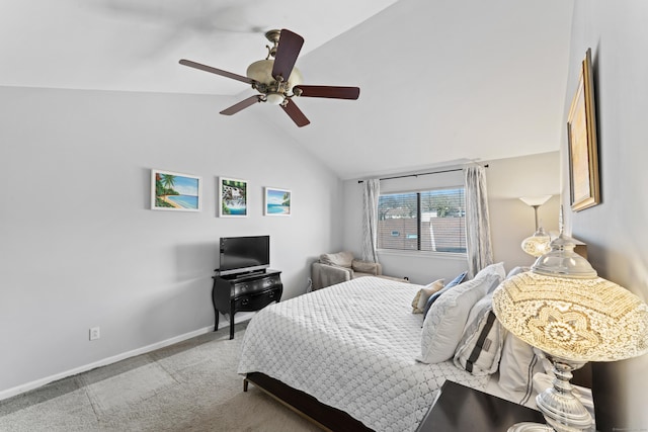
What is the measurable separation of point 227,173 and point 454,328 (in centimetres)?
319

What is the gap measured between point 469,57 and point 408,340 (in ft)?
8.43

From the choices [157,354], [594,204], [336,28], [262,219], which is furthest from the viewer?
[262,219]

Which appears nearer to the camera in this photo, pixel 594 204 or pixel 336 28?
pixel 594 204

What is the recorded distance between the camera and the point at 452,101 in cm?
315

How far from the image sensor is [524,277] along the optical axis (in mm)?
772

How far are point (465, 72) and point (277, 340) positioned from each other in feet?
9.93

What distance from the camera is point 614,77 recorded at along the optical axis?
2.94 ft

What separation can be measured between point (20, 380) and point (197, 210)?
2033mm

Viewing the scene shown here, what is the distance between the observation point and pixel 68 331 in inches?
97.5

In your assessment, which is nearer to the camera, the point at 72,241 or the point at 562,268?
the point at 562,268

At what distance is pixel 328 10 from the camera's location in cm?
188

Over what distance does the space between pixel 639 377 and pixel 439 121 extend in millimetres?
3310

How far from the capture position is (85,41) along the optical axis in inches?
66.0

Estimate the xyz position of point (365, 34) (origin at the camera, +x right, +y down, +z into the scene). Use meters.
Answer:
(0.38, -1.68, 2.54)

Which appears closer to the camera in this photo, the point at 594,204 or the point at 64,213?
the point at 594,204

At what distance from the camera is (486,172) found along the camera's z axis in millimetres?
4113

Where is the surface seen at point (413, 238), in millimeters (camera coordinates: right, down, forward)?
(1601, 398, 4902)

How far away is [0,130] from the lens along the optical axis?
2.15 m

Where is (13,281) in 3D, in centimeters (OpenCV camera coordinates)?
(-250, 53, 221)

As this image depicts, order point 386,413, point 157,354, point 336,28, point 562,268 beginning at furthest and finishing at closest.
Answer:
point 157,354 > point 336,28 > point 386,413 > point 562,268

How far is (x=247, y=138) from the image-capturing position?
3.93 metres

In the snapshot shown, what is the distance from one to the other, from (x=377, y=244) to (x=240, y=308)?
9.46 feet
